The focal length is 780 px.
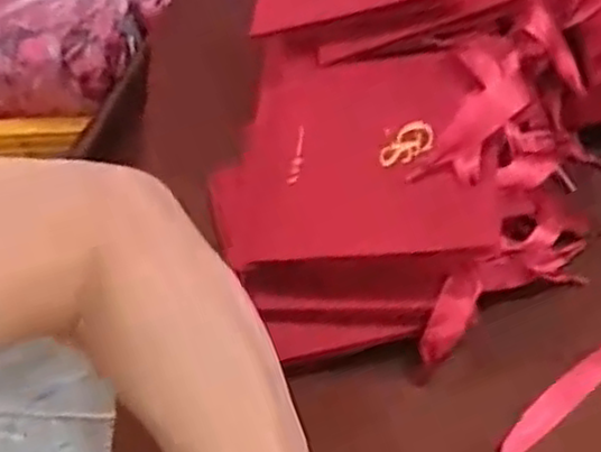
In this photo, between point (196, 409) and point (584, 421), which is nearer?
point (196, 409)

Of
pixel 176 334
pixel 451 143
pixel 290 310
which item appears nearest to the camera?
pixel 176 334

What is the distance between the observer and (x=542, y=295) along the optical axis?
0.48m

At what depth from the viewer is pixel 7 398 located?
3.411 feet

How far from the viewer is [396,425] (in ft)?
1.49

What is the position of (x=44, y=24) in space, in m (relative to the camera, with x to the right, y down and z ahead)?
(-0.213, -0.168, 0.687)

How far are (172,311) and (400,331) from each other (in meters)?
0.18

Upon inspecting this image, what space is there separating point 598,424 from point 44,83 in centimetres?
52.4

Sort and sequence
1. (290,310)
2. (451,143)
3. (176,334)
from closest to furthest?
(176,334), (451,143), (290,310)

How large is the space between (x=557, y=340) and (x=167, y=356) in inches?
10.53

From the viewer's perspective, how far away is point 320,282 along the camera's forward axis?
1.434 feet

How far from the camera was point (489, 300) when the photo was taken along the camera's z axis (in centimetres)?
47.6

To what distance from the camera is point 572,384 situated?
437 millimetres

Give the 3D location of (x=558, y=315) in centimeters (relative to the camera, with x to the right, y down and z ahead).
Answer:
(16.1, 5.6, 47.1)

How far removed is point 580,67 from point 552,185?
7.8 centimetres

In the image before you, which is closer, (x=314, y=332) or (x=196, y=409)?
(x=196, y=409)

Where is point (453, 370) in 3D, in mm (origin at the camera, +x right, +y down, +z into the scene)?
(92, 87, 459)

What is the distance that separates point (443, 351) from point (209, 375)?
174 millimetres

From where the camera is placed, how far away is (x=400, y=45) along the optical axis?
1.587 ft

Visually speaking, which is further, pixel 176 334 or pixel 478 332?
pixel 478 332

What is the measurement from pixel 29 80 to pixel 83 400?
50.0 centimetres

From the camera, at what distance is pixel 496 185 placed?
0.41 metres

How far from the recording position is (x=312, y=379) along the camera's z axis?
467mm
